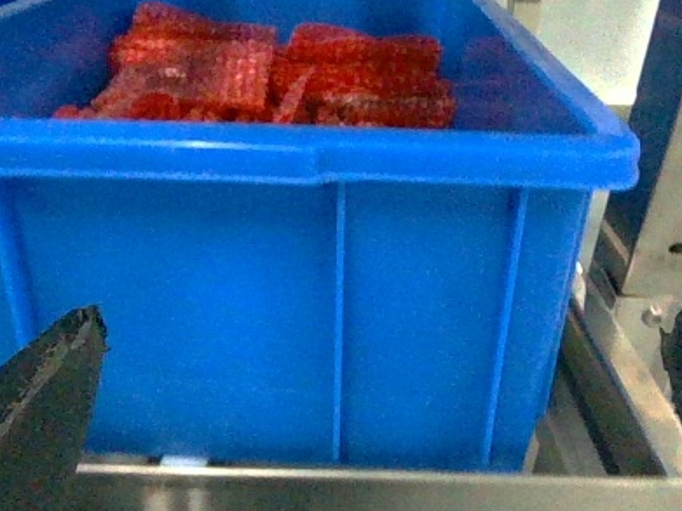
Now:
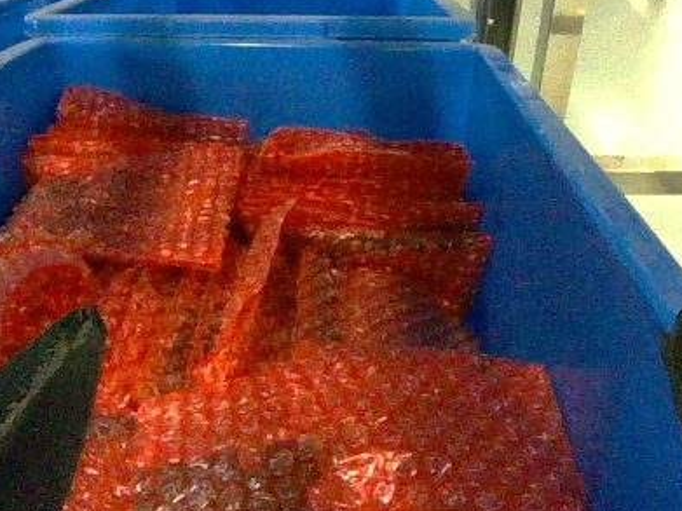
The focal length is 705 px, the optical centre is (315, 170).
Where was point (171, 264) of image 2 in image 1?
[230, 105]
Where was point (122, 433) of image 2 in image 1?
hidden
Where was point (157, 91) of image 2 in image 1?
[206, 9]
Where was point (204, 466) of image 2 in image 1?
hidden
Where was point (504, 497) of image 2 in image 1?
hidden
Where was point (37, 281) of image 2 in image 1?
[144, 102]
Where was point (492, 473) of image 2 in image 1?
hidden
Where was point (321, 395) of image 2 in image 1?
hidden
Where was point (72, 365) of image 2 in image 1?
on the gripper
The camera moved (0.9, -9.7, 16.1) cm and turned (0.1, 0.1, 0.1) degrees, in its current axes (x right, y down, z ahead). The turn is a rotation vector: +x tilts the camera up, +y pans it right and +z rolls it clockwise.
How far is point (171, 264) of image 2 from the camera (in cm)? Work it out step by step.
Match in image 1: (230, 105)
Lens distortion: small
With the camera's turn undone = (230, 105) rotated by (-0.1, -0.1, -0.1) degrees = (229, 106)
Disparity in y = 106 - 264 = -158 px
Pixels from centre = 106 - 170 = -64 px
Depth = (focal length · move down - pixels from centre · move ahead) / disparity = (705 · (-9.7) - (-64) · 16.1) / (-158) = (-6838.5 - (-1030.4)) / (-158) = -5808.1 / (-158) = 36.8 cm
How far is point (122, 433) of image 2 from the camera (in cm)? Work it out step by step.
Match in image 1: hidden, so can't triangulate
Depth ≈ 25.8 cm
